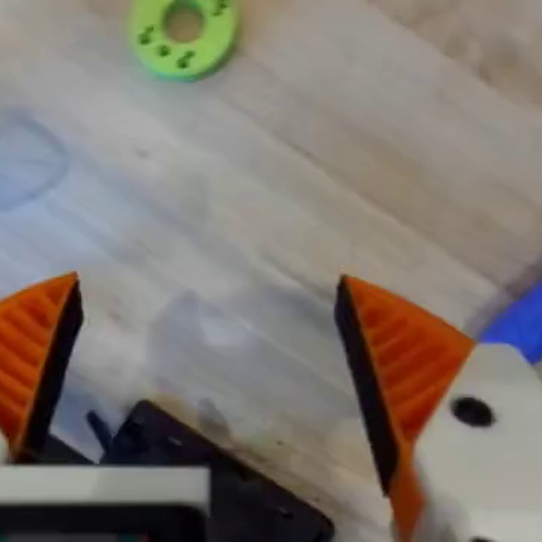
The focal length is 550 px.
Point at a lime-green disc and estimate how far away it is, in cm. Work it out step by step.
Location: (175, 59)
Edge pixels: (130, 39), (234, 39)
Size in pixels = 234 − 130 = 104 px
Physical size ≈ 8.6 cm
Distance = focal length × physical size / size in pixels = 550 × 8.6 / 104 = 45.5 cm
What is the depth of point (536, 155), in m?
0.466
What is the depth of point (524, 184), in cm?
46.7
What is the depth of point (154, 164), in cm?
47.7
